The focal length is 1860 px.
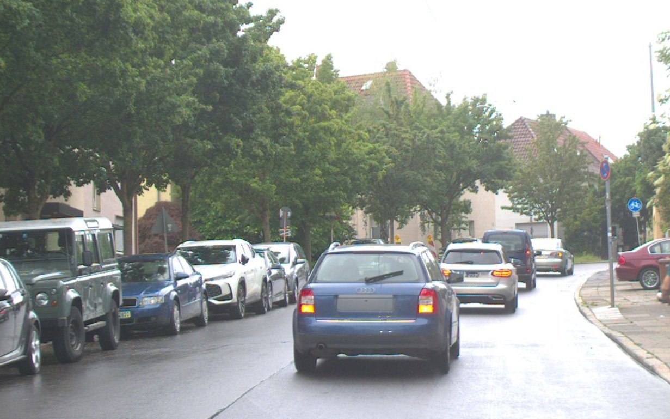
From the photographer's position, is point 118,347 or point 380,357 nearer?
point 380,357

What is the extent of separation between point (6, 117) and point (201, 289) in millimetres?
4921

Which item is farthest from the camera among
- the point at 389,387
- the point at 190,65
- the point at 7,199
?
the point at 190,65

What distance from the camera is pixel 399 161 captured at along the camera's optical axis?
70.5m

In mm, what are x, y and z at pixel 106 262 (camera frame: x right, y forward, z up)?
(-3178, 25863, -726)

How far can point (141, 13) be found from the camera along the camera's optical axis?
27.7m

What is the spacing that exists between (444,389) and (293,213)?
4901cm

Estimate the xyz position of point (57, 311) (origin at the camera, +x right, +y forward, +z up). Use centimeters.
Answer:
(-365, 2451, -134)

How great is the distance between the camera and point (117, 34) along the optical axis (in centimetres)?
2851

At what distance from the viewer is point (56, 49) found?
27.6 meters

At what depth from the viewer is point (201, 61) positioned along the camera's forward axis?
121 feet

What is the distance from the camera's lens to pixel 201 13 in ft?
118

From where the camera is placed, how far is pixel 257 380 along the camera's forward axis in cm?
2005

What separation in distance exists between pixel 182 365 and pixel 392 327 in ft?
14.9

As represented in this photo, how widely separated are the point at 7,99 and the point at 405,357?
11.4 metres

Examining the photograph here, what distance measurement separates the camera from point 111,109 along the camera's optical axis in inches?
1305

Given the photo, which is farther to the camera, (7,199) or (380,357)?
(7,199)

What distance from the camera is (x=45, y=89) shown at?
29.1m

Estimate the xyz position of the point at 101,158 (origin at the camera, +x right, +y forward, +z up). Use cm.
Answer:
(-450, 3590, 98)

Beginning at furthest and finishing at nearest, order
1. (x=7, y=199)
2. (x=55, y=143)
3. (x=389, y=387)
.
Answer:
(x=7, y=199)
(x=55, y=143)
(x=389, y=387)

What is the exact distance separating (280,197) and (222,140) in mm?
22361

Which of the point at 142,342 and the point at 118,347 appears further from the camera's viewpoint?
the point at 142,342

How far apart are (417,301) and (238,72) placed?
22101 millimetres
